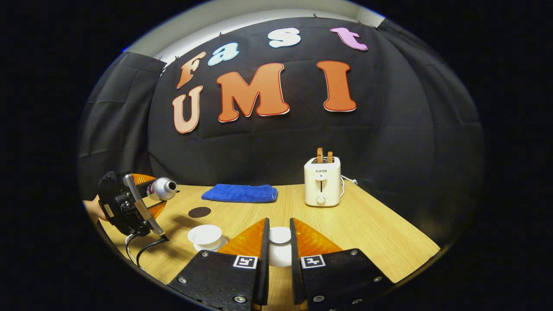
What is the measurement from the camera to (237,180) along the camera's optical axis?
2.378ft

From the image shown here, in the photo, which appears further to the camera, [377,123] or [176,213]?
[377,123]

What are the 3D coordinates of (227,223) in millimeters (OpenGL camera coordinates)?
(-157, -228, -364)

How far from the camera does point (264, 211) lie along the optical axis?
1.447 feet

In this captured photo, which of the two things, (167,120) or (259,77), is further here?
(167,120)

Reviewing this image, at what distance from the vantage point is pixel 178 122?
0.724 meters

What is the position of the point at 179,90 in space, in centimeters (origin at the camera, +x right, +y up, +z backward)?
(-71.7, 56.4, -69.2)

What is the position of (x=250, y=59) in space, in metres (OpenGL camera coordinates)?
(-0.150, 0.619, -0.560)

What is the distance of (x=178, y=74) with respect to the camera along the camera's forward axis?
2.253 feet

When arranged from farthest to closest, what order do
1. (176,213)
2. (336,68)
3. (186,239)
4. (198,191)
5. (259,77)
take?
1. (198,191)
2. (259,77)
3. (336,68)
4. (176,213)
5. (186,239)

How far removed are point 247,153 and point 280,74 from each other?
1.529ft

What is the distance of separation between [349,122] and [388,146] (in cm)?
23.0

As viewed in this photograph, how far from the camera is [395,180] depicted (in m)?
0.486

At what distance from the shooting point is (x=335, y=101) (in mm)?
510

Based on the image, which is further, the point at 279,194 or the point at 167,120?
the point at 167,120

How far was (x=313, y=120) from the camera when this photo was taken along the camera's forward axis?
22.34 inches

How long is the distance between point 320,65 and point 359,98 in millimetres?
251

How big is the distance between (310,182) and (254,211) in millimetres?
225

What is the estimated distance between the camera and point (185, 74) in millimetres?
669

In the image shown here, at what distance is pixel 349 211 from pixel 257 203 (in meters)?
0.339

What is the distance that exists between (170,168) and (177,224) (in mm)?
694

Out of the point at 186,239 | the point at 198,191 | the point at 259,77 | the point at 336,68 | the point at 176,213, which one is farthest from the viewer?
the point at 198,191

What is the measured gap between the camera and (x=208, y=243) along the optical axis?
0.617 ft
